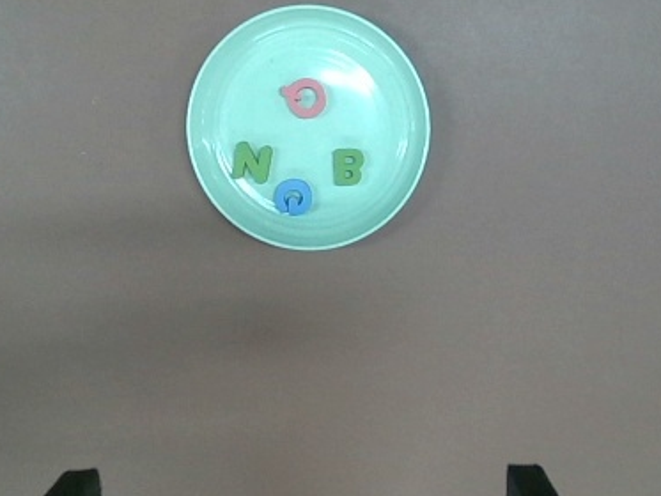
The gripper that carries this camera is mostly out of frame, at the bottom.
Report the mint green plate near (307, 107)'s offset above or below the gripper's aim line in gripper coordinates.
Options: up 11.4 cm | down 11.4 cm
up 11.4 cm
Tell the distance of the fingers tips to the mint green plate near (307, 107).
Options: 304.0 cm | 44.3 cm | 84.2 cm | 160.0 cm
44.3 cm
